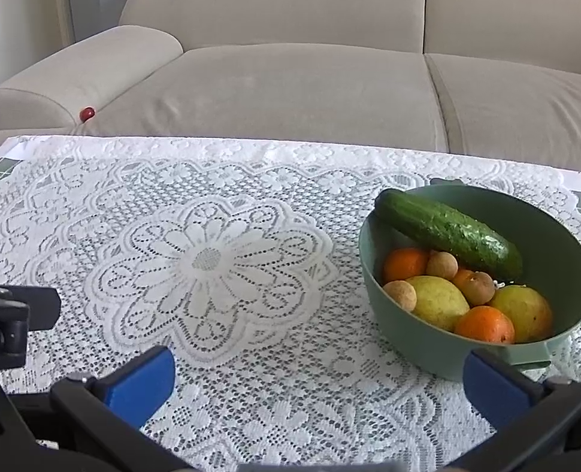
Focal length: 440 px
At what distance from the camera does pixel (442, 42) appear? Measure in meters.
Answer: Roughly 1.195 meters
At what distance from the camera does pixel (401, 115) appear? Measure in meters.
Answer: Roughly 0.798 meters
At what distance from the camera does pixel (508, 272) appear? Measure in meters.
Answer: Roughly 0.379 meters
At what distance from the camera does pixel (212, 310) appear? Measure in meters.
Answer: Roughly 0.409 meters
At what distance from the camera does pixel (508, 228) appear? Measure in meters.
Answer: Roughly 0.400 meters
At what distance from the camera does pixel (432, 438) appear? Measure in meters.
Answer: Roughly 0.293 meters
